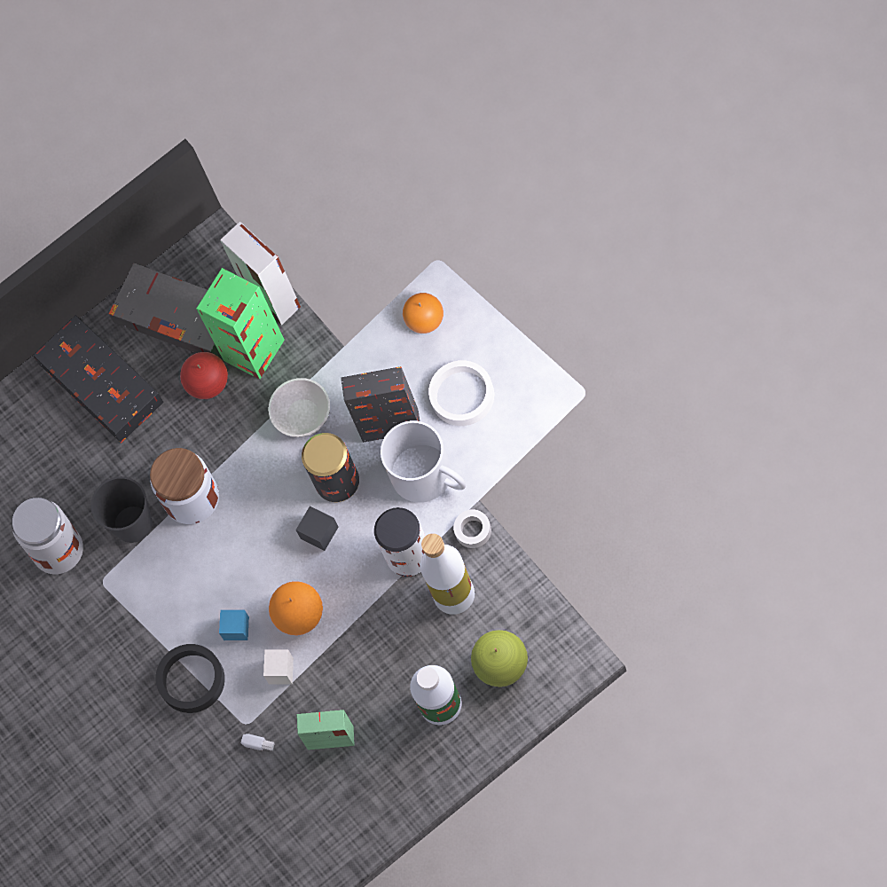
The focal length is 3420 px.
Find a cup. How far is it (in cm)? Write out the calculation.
Position in the image: (122, 508)
Opposite edges: (112, 478), (128, 542)
Apparent size = √((128 − 112)² + (542 − 478)²) = 66 px
True size ≈ 9.6 cm
Depth = focal length × true size ÷ apparent size = 3420 × 9.6 ÷ 66 = 497.5 cm
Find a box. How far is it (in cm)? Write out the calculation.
Position in the image: (162, 310)
Opposite edges: (161, 339), (183, 280)
Apparent size = √((183 − 161)² + (339 − 280)²) = 63 px
True size ≈ 9.6 cm
Depth = focal length × true size ÷ apparent size = 3420 × 9.6 ÷ 63 = 521.1 cm
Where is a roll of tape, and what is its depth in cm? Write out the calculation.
Position in the image: (453, 370)
Opposite edges: (431, 403), (491, 383)
Apparent size = √((491 − 431)² + (403 − 383)²) = 63 px
True size ≈ 9.3 cm
Depth = focal length × true size ÷ apparent size = 3420 × 9.3 ÷ 63 = 504.9 cm
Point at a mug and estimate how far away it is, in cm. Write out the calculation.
Position in the image: (418, 462)
Opposite edges: (396, 425), (436, 496)
Apparent size = √((436 − 396)² + (496 − 425)²) = 81 px
True size ≈ 11.9 cm
Depth = focal length × true size ÷ apparent size = 3420 × 11.9 ÷ 81 = 502.4 cm
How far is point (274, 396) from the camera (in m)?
5.021
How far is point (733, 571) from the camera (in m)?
5.850
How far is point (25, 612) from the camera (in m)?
4.991
